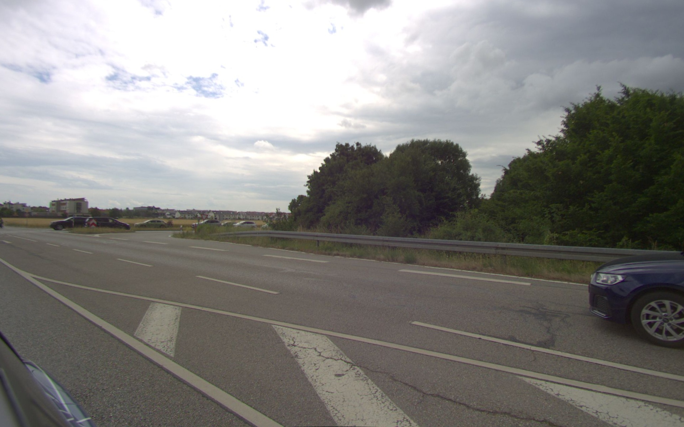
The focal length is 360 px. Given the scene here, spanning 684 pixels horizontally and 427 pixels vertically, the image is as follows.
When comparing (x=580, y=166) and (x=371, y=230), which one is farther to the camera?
(x=371, y=230)

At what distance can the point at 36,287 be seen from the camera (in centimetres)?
755

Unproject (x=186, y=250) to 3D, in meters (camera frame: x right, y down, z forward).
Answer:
(-6.69, 1.66, 15.83)

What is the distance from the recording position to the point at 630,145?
1228 cm

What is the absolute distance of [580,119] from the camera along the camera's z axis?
47.5ft

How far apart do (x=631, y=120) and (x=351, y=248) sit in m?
11.0

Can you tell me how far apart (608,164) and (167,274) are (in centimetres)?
1454

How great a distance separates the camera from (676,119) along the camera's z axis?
1240 centimetres

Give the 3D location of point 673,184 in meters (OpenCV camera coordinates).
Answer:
(10.55, -0.86, 11.13)

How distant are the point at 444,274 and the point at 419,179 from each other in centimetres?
1475

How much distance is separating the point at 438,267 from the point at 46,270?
36.6ft

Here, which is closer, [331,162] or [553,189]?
[553,189]

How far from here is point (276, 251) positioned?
601 inches

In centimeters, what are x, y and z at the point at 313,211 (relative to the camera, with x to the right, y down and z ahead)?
(-204, -6, 3105)

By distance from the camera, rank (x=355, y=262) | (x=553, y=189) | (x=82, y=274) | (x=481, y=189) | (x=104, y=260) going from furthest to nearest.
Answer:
(x=481, y=189)
(x=553, y=189)
(x=104, y=260)
(x=355, y=262)
(x=82, y=274)

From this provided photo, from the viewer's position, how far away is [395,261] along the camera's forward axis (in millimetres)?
11204

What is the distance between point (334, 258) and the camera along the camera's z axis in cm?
1258

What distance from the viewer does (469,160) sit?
107 ft

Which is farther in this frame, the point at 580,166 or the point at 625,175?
the point at 580,166

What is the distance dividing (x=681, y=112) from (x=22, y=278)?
69.2ft

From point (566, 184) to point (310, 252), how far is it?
34.5 feet

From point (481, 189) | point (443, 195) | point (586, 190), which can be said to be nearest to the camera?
point (586, 190)

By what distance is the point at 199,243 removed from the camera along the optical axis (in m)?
20.1
